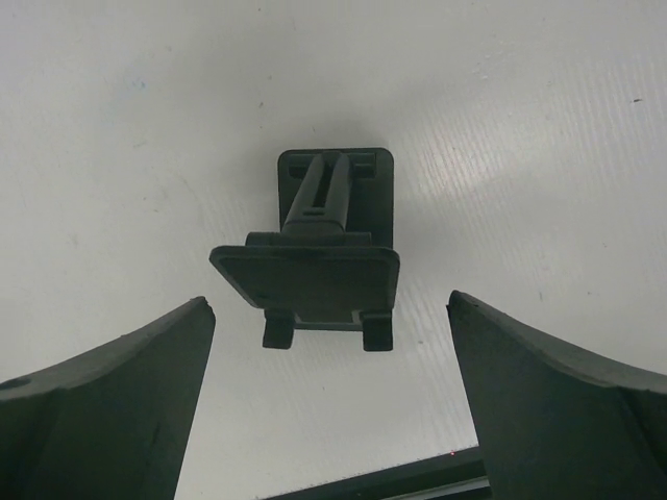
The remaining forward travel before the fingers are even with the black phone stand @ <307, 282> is 1.4 centimeters.
